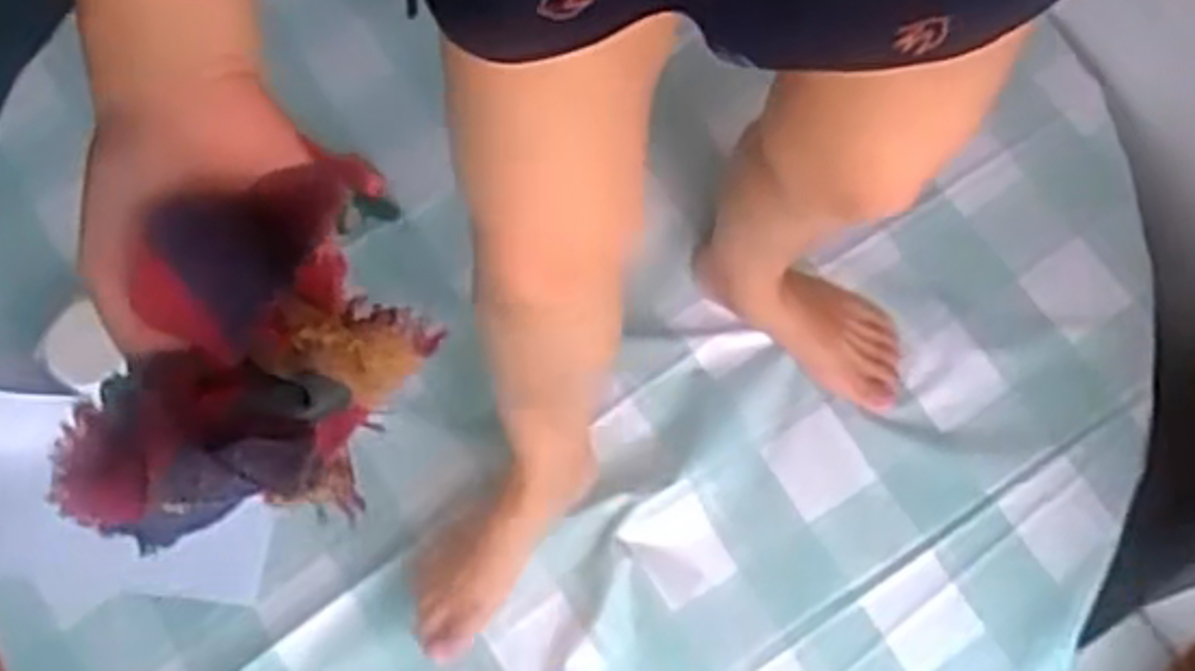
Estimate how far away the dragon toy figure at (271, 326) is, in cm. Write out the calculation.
Edge pixels: (313, 147), (313, 503)
Physical size ≈ 11.1 cm
Size in pixels = 503 - 147 = 356 px
Focal length ≈ 1340 px
Depth = focal length · physical size / size in pixels = 1340 · 11.1 / 356 = 41.8 cm
